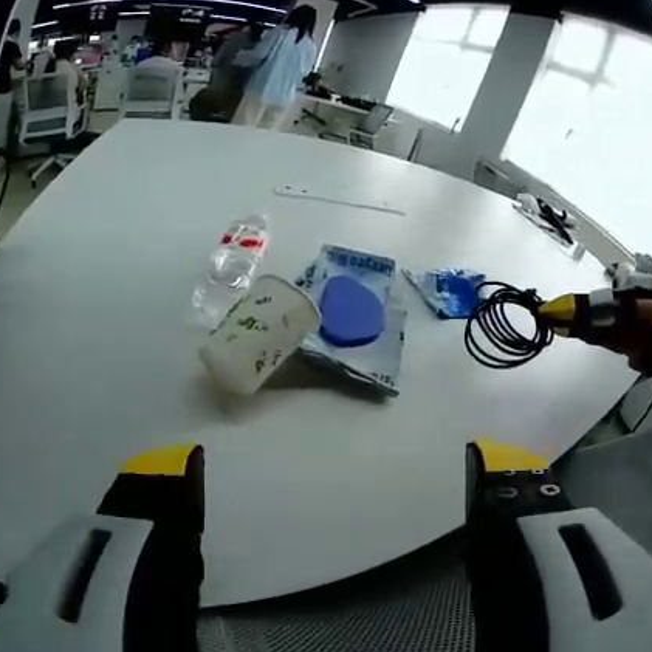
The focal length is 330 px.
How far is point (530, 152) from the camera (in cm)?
236.5
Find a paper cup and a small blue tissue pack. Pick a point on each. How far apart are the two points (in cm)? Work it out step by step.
Paper cup: pixel (260, 330), depth: about 22.7 cm
Small blue tissue pack: pixel (446, 290), depth: about 46.7 cm
Gap across the image: about 22.2 cm
Depth gap = 46.7 - 22.7 = 24.0 cm
Total distance = sqrt(gap across the image^2 + depth gap^2) = sqrt(22.2^2 + 24.0^2) = 32.7 cm
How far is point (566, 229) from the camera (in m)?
1.413
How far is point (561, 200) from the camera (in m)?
2.122
